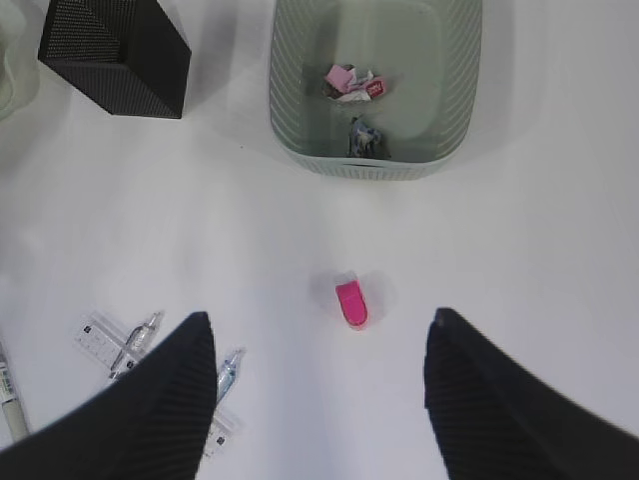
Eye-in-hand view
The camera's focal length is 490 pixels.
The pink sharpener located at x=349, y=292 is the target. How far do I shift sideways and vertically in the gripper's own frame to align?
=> 3.1 centimetres to the right, 14.2 centimetres down
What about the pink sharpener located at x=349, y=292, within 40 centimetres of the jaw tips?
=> Yes
